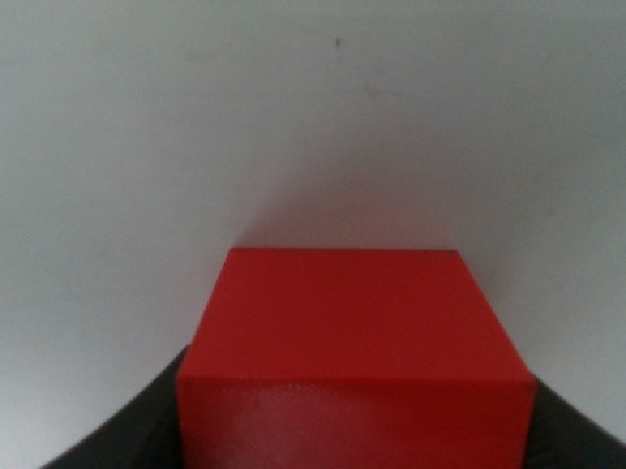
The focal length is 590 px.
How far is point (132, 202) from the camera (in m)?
0.135
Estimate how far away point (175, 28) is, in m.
0.121
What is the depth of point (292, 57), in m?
0.124
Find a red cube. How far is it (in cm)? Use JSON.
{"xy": [352, 341], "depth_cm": 9.8}
